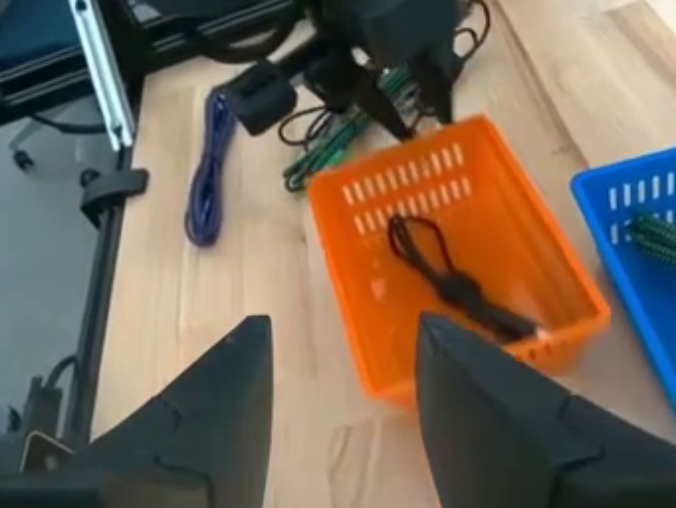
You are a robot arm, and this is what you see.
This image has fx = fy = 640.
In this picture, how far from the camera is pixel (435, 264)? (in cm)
Maybe 38.2 cm.

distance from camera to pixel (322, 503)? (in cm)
Its depth is about 32.7 cm.

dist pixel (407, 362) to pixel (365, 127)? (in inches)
Somewhere around 8.1 in.

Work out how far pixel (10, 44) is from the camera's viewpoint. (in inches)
Roughly 69.9 in.

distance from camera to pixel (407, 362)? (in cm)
It's about 35.5 cm away.

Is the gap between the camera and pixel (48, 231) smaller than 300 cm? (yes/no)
yes

